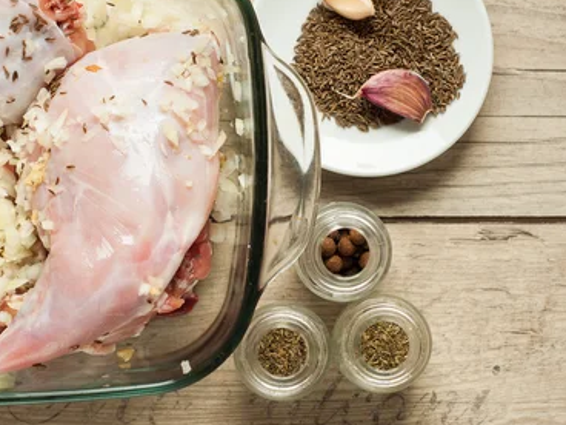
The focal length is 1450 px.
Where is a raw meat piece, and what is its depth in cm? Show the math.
Location: (117, 194)
Edge pixels: (53, 358), (179, 34)
Span in pixels = √((179 − 53)² + (358 − 34)²) = 348 px
Real span ≈ 13.7 cm
Distance = focal length × real span ÷ span in pixels = 1450 × 13.7 ÷ 348 = 57.1 cm
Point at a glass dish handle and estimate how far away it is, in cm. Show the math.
Location: (291, 167)
Edge pixels: (285, 268), (291, 68)
Span in pixels = √((291 − 285)² + (268 − 68)²) = 200 px
Real span ≈ 8.5 cm
Distance = focal length × real span ÷ span in pixels = 1450 × 8.5 ÷ 200 = 61.6 cm
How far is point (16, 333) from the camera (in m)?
0.576
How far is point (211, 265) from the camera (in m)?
0.607
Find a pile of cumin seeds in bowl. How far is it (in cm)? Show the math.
Location: (376, 53)
Edge pixels: (297, 70), (452, 42)
Span in pixels = √((452 − 297)² + (70 − 42)²) = 158 px
Real span ≈ 7.6 cm
Distance = focal length × real span ÷ span in pixels = 1450 × 7.6 ÷ 158 = 69.7 cm
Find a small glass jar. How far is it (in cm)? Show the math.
Location: (362, 324)
Edge pixels: (332, 341), (429, 347)
Span in pixels = √((429 − 332)² + (347 − 341)²) = 97 px
Real span ≈ 4.6 cm
Distance = focal length × real span ÷ span in pixels = 1450 × 4.6 ÷ 97 = 68.8 cm
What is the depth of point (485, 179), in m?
0.711
